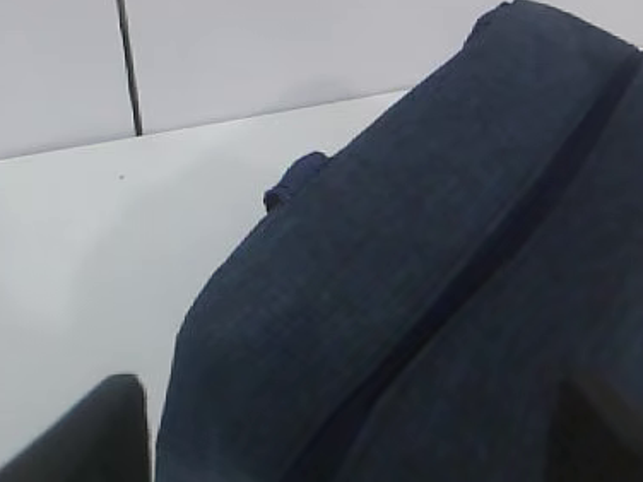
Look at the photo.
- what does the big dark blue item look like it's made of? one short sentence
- It looks like it's made of fabric.
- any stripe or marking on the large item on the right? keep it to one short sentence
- Yes, a darker band runs diagonally along it.
- How far apart are the spot near column 505, row 323 and the spot at column 460, row 311 in real space, point to point, in inches? Reply in plain English.
- Straight-line distance, the spot near column 505, row 323 to the spot at column 460, row 311: 0.4 inches.
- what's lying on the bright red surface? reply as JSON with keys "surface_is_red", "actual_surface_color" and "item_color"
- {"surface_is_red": false, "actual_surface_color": "white", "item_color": "dark blue"}
- what depth is the spot at column 127, row 476 at
(in inches) Reply in plain English.
- The scene depth at the spot at column 127, row 476 is 4.3 inches.
